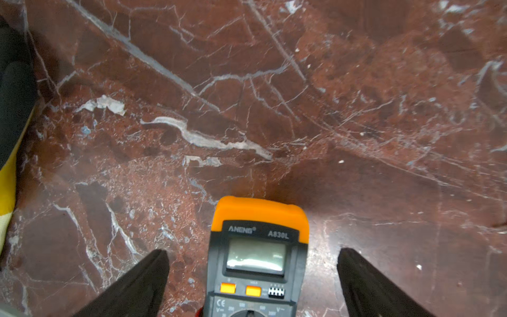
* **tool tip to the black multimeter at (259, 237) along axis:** 21 millimetres
